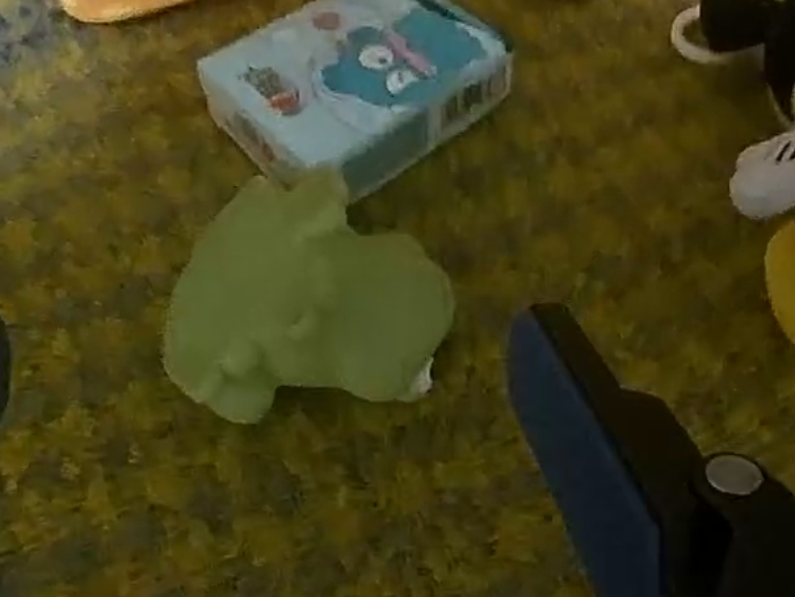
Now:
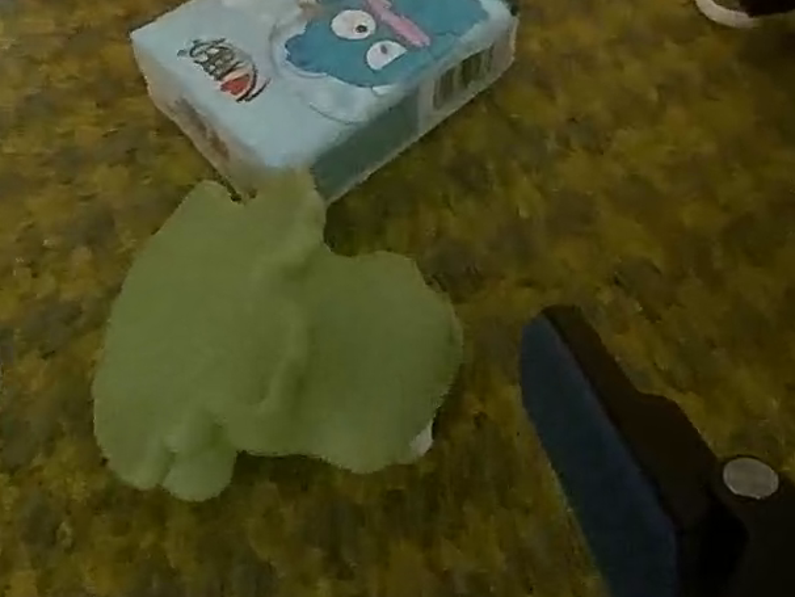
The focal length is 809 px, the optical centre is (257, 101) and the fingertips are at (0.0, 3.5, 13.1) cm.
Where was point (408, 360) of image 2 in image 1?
[411, 314]
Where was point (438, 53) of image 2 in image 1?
[444, 81]
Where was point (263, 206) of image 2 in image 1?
[300, 194]
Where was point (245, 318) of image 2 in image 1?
[284, 276]
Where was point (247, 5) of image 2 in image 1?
[290, 41]
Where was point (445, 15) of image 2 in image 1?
[451, 51]
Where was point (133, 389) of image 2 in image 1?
[194, 339]
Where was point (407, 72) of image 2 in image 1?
[418, 96]
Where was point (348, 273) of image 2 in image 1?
[366, 246]
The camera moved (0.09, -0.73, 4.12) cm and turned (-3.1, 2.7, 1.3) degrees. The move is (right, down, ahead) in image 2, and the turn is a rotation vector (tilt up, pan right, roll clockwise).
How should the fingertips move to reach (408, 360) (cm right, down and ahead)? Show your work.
Same point in image 1: (411, 314)
Lens distortion: small
With the camera's turn undone = (411, 314) rotated by (3.1, -2.7, -1.3) degrees = (374, 263)
Parallax in y = 263 - 360 = -97 px
Pixels from centre = 263 - 101 = 162 px
Depth = (focal length × move down - pixels from centre × move ahead) / parallax = (809 × (-0.73) - 162 × 4.12) / (-97) = (-590.57 - 667.44) / (-97) = -1258.01 / (-97) = 13.0 cm
Right of the camera ≈ 2.6 cm
Down from the camera ≈ 4.4 cm
From the fingertips = (right, down, depth) - fingertips = (2.6, 4.4, 13.0) - (0.0, 3.5, 13.1) = (2.6, 0.9, -0.1) cm
Between the fingers? maybe
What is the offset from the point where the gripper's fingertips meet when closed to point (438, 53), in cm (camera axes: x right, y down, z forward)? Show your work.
Same point in image 1: (444, 81)
Lens distortion: small
With the camera's turn undone = (444, 81) rotated by (3.1, -2.7, -1.3) degrees = (404, 34)
Parallax in x = 404 - 438 = -34 px
Pixels from centre = 404 - 257 = 147 px
Depth = (focal length × move right - pixels from centre × move ahead) / parallax = (809 × 0.09 - 147 × 4.12) / (-34) = (72.81 - 605.64) / (-34) = -532.83 / (-34) = 15.7 cm
Right of the camera = (x - centre x) × depth / focal length = (438 - 257) × 15.7 / 809 = 3.5 cm
Down from the camera = (y - centre y) × depth / focal length = (53 - 101) × 15.7 / 809 = -0.9 cm
From the fingertips = (right, down, depth) - fingertips = (3.5, -0.9, 15.7) - (0.0, 3.5, 13.1) = (3.5, -4.4, 2.6) cm
Between the fingers? no
